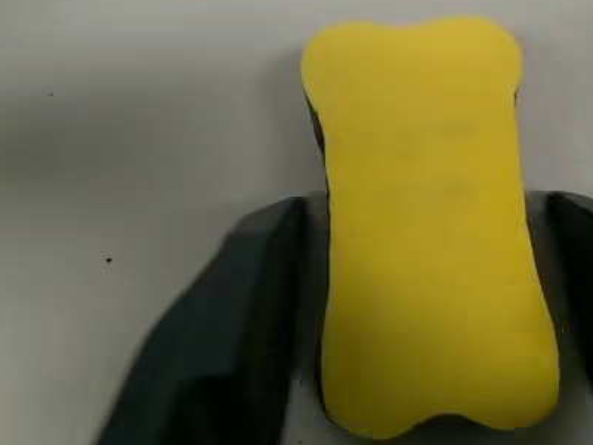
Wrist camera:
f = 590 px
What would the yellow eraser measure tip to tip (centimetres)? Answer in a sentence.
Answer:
From one end to the other, the yellow eraser is roughly 6.5 cm.
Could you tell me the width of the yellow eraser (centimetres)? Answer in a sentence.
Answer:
Edge to edge, the yellow eraser spans 3.0 cm.
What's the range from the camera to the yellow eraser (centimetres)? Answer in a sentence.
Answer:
The yellow eraser has a depth from the camera of 8.8 cm.
